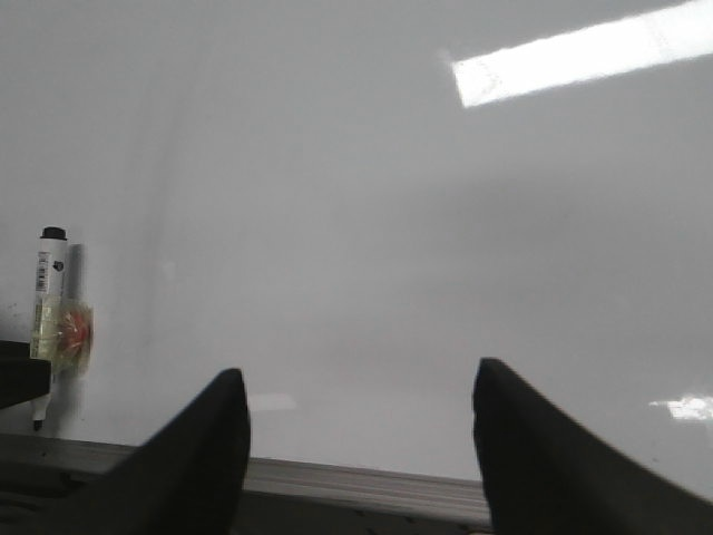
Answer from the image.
1. What's the depth of the marker at <50, 323> in this frame?
A: 28.5 centimeters
B: 50.4 centimeters
C: 157.0 centimeters
D: 88.9 centimeters
A
2. What's the spatial distance between the surface at <187, 431> and the marker at <50, 323>?
A: 11.4 centimeters
B: 24.0 centimeters
C: 34.9 centimeters
D: 16.5 centimeters
B
3. The surface at <597, 297> to the surface at <624, 264>, how far?
A: 1.9 centimeters
B: 3.2 centimeters
A
4. In terms of depth, which comes first from the camera: the surface at <187, 431> or the surface at <464, 21>?
A: the surface at <464, 21>
B: the surface at <187, 431>
B
